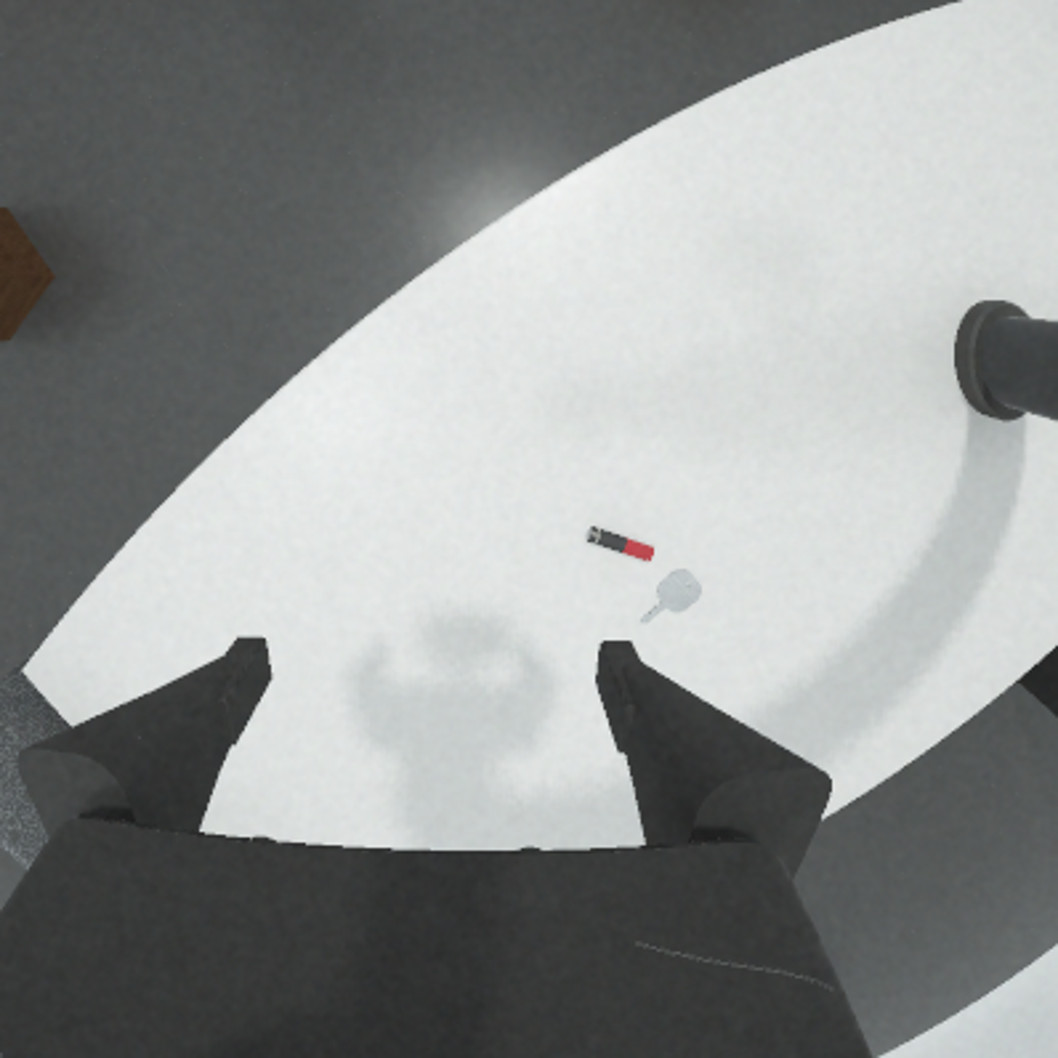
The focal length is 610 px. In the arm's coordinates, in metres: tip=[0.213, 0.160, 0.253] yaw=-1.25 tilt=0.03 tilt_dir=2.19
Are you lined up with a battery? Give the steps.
Battery: at (620, 543)
Spot straight below the gripper: (472, 457)
Error right in the picture ≈ 0.094 m
Error up in the picture ≈ -0.050 m
Picture right, in the arm's axes = (cos(yaw), sin(yaw)) = (cos(-1.25), sin(-1.25)) = (0.315, -0.949)
Picture up, in the arm's axes = (-sin(yaw), cos(yaw)) = (0.949, 0.315)
Move = error right × picture right + error up × picture up = 0.094 × (0.315, -0.949) + (-0.050) × (0.949, 0.315) = (-0.018, -0.105) m
Target = tip + move = (0.213, 0.160) + (-0.018, -0.105) = (0.195, 0.055) m
Distance to move = √((-0.018)² + (-0.105)²) = 0.107 m
Lined up (within 0.02 m)? 0.107 ≥ 0.02, so no
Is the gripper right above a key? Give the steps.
Key: at (676, 594)
Spot straight below the gripper: (472, 457)
Error right in the picture ≈ 0.139 m
Error up in the picture ≈ -0.086 m
Picture right, in the arm's axes = (cos(yaw), sin(yaw)) = (cos(-1.25), sin(-1.25)) = (0.315, -0.949)
Picture up, in the arm's axes = (-sin(yaw), cos(yaw)) = (0.949, 0.315)
Move = error right × picture right + error up × picture up = 0.139 × (0.315, -0.949) + (-0.086) × (0.949, 0.315) = (-0.038, -0.159) m
Target = tip + move = (0.213, 0.160) + (-0.038, -0.159) = (0.175, 0.001) m
Distance to move = √((-0.038)² + (-0.159)²) = 0.163 m
Lined up (within 0.02 m)? 0.163 ≥ 0.02, so no
